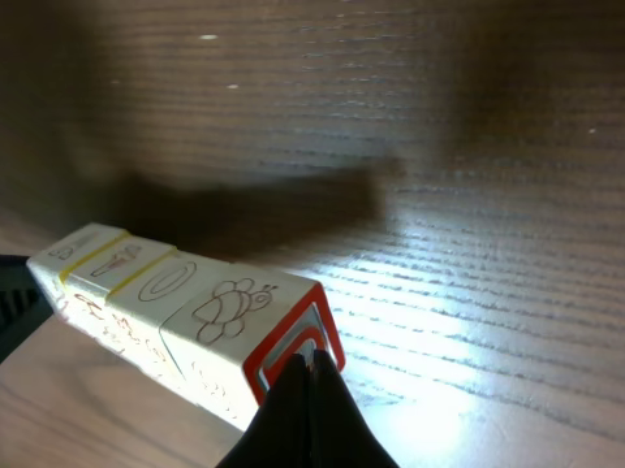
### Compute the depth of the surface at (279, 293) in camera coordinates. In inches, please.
4.3

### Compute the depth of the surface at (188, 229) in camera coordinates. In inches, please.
6.5

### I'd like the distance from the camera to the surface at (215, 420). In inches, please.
7.7

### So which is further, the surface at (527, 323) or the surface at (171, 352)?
surface at (527, 323)

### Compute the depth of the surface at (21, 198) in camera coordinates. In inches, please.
7.5

